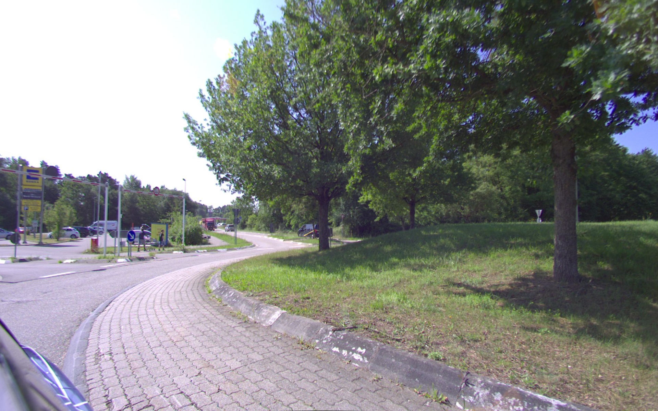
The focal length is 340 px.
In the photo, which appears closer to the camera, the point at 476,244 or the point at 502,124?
the point at 502,124

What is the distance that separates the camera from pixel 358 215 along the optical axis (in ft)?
139

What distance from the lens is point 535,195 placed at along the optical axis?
41913 millimetres

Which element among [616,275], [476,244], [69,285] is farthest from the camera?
[69,285]

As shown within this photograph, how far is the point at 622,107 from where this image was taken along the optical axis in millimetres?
4820

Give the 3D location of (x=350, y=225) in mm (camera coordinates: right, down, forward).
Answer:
(3371, 2578, 43542)

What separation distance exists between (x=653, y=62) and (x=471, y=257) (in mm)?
6197

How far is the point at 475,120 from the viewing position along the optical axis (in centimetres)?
734

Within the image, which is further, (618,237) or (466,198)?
(466,198)

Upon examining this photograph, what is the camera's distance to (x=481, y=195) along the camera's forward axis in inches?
1235

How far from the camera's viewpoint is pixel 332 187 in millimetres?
13051

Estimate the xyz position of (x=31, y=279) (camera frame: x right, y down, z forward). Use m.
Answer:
(-9.51, 2.38, 11.14)

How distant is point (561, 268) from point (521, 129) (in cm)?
248

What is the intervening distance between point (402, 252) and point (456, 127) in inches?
137

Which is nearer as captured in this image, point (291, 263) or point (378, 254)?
point (378, 254)

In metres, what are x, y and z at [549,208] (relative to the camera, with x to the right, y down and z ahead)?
(26.42, 0.46, 39.99)

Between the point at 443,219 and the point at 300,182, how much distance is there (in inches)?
1324

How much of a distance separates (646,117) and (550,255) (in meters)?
3.31

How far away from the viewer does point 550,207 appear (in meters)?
42.2

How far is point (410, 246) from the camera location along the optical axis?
9.99 m

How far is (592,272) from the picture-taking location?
5510 mm

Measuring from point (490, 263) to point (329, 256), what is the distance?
5766 millimetres

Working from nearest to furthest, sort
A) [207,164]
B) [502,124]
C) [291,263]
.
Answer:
1. [502,124]
2. [291,263]
3. [207,164]
